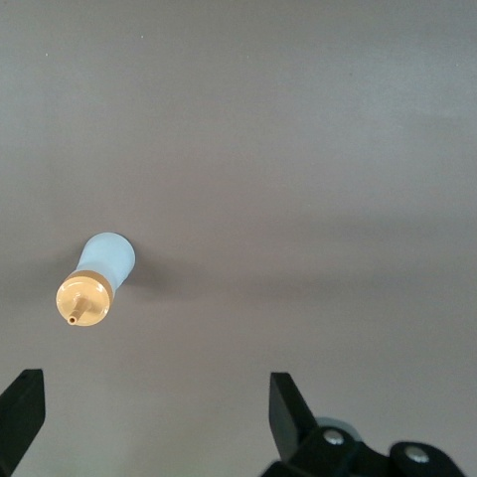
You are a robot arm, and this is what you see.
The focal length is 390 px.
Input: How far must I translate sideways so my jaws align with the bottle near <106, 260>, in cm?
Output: 7.5 centimeters left
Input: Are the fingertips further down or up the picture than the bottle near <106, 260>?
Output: down
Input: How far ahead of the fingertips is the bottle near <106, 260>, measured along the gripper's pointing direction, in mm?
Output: 274 millimeters
